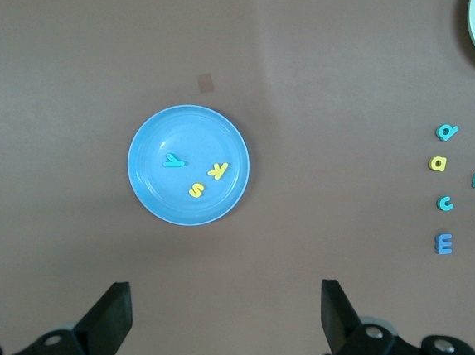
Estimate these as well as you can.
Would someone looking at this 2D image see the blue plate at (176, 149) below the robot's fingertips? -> no
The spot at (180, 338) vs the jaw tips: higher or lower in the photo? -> lower
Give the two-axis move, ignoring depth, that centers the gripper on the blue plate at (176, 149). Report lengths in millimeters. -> left: 110 millimeters, then up: 57 millimeters
